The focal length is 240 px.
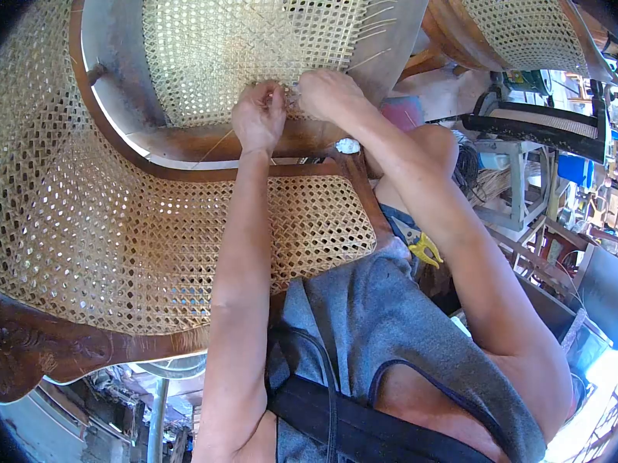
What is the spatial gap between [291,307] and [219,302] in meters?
0.092

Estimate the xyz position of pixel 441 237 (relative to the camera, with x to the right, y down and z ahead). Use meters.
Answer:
(0.177, 0.008, 0.282)

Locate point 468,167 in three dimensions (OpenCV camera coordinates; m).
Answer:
(0.680, -0.275, 0.820)

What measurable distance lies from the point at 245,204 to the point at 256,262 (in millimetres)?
79

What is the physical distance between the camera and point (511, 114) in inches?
29.07

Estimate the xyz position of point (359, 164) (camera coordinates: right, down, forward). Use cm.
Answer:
(11.0, -14.9, 50.4)

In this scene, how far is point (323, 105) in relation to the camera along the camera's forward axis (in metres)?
0.282

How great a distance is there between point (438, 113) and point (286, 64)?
86.8 centimetres

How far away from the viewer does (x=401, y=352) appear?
21.0cm

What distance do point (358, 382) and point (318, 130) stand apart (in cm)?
44.8

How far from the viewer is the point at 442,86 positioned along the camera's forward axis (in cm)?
83.4

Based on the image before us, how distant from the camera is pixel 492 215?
3.052 feet

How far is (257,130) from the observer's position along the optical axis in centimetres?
32.0

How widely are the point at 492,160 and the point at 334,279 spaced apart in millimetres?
1048

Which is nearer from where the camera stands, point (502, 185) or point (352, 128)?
point (352, 128)

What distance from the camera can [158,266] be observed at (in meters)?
0.303

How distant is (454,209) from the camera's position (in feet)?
0.850

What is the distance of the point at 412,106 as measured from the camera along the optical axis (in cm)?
83.8

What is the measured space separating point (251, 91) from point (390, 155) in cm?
22.5
